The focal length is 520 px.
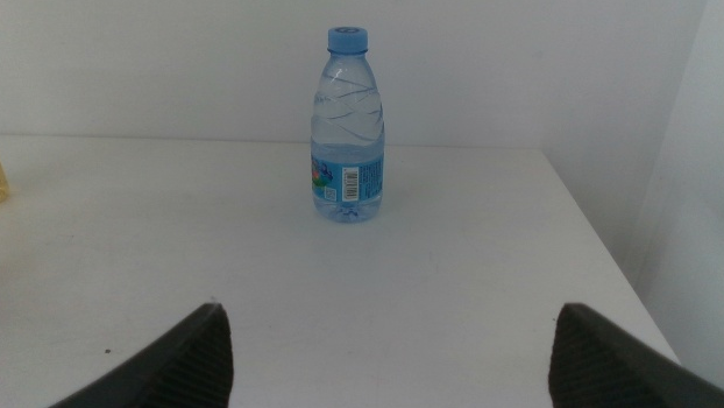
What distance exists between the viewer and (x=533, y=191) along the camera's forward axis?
1.797 ft

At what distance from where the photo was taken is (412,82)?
601 mm

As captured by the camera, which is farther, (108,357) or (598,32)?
(598,32)

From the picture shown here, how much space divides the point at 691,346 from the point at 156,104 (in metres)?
0.66

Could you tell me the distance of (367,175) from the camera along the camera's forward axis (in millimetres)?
459

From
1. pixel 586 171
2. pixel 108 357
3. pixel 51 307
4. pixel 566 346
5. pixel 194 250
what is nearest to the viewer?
pixel 566 346

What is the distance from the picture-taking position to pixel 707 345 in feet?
1.78

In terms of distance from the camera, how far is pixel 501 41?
0.58 metres

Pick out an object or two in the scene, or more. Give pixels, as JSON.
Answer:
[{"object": "blue-capped water bottle", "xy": [347, 127]}]

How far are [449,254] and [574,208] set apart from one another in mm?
161

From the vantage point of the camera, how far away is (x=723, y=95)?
1.722ft

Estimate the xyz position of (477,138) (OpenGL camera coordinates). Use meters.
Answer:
(0.140, 0.079, -0.636)

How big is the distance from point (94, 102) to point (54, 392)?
0.41 metres

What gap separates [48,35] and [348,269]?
440 mm

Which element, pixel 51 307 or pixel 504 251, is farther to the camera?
pixel 504 251

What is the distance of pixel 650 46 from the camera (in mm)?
579

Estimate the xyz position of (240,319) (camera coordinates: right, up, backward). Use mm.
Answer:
(-84, -80, -361)

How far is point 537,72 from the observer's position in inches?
23.42
